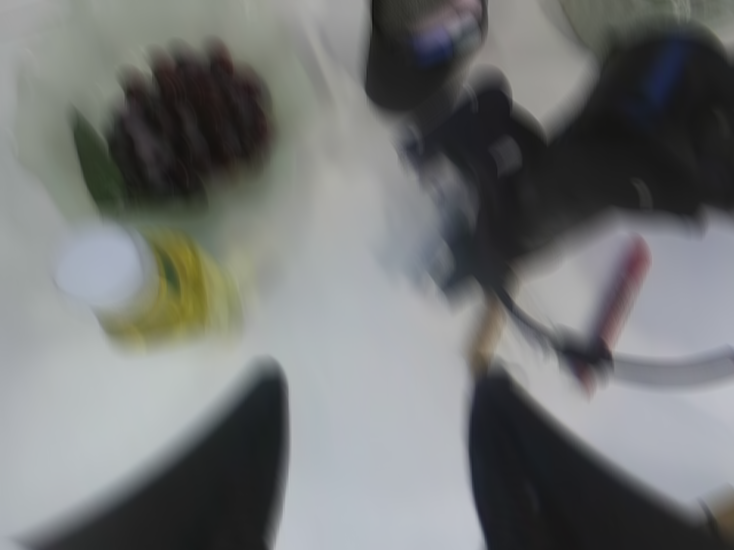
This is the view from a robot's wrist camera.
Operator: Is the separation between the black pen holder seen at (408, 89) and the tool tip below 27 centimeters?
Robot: No
